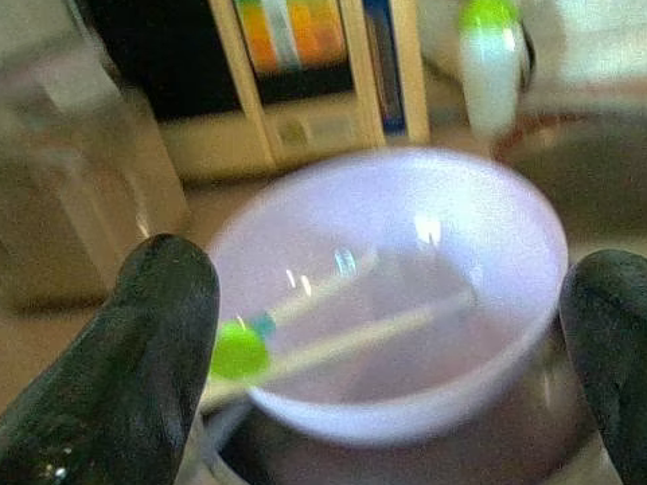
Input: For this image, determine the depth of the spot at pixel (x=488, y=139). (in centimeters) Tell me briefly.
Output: I'd say 42.5 centimetres.
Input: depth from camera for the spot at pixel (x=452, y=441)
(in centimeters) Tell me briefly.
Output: The camera is 20.1 centimetres from the spot at pixel (x=452, y=441).
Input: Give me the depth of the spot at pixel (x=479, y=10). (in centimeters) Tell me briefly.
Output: Approximately 41.0 centimetres.
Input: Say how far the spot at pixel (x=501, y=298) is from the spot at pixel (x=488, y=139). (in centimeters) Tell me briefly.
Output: The distance is about 22.3 centimetres.
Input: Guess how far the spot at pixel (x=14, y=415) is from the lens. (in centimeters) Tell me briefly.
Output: Looks like 6.0 centimetres.
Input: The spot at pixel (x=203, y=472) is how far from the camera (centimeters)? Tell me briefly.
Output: About 21.3 centimetres.
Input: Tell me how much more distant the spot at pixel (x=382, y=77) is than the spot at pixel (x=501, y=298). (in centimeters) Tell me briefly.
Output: The spot at pixel (x=382, y=77) sits 15.0 centimetres further back.
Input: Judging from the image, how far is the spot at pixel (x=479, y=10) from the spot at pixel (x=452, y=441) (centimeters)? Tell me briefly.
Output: The distance is about 33.5 centimetres.
